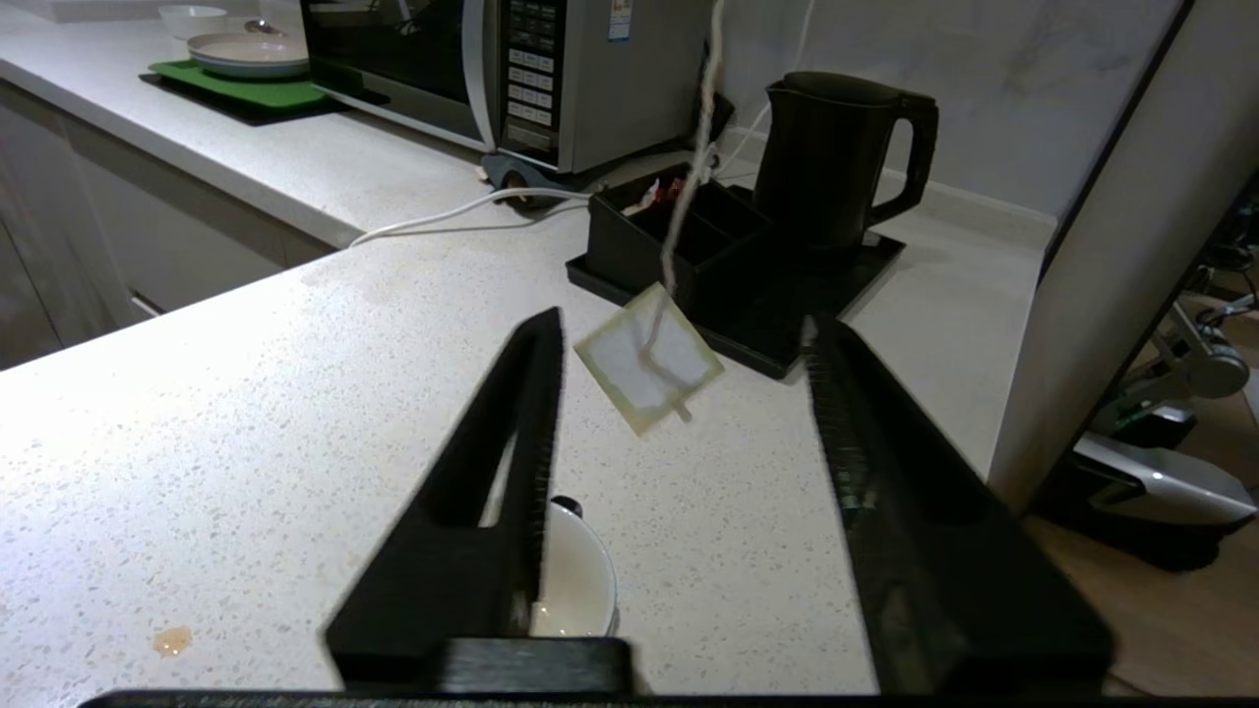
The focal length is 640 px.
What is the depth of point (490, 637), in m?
0.068
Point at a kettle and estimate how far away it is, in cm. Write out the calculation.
Location: (837, 111)
Opposite edges: (830, 262), (856, 79)
Apparent span = sqrt((856 - 830)^2 + (262 - 79)^2) = 185 px
Real span: about 18.4 cm
Distance from the camera = focal length * real span / apparent span = 640 * 18.4 / 185 = 63.7 cm
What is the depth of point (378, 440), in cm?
43.2
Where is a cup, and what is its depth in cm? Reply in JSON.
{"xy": [574, 611], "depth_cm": 24.4}
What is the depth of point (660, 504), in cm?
40.9
